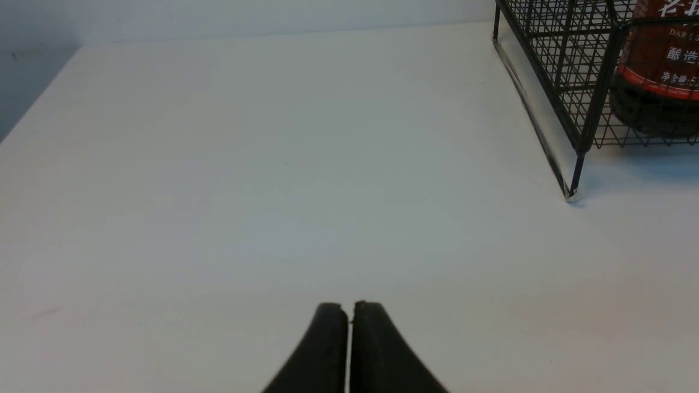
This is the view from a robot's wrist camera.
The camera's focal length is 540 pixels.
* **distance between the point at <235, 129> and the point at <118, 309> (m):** 0.18
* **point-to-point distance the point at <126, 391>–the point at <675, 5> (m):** 0.34
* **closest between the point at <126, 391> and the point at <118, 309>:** point at <126, 391>
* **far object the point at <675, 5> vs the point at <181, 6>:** point at <181, 6>
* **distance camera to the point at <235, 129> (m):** 0.44
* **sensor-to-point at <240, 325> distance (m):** 0.29
